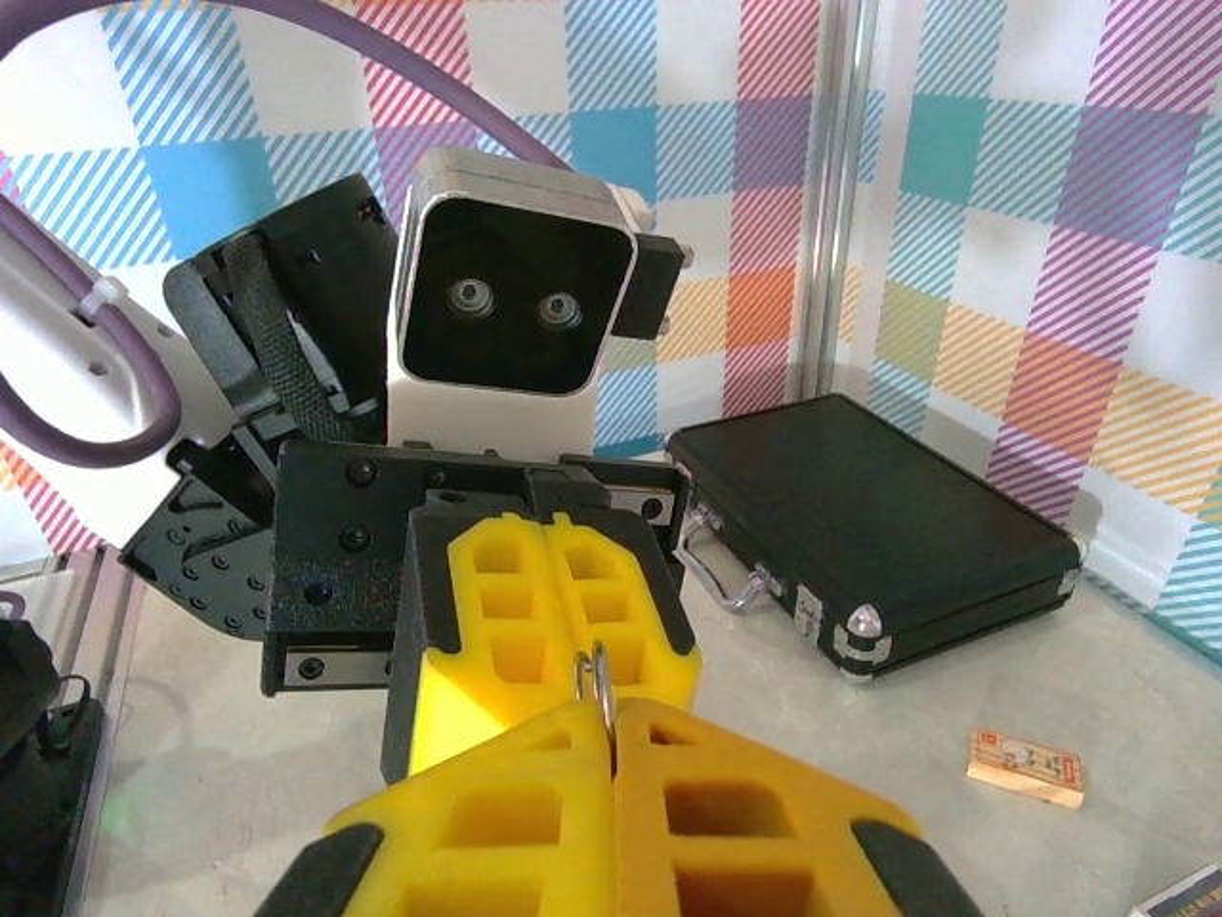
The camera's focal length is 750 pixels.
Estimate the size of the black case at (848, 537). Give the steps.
Physical size ≈ 30.8 cm
Opposite edges: (676, 433), (998, 628)
Size in pixels = √((998 - 676)² + (628 - 433)²) = 376 px
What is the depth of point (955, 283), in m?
0.701
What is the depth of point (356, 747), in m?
0.484
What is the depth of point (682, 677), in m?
0.128
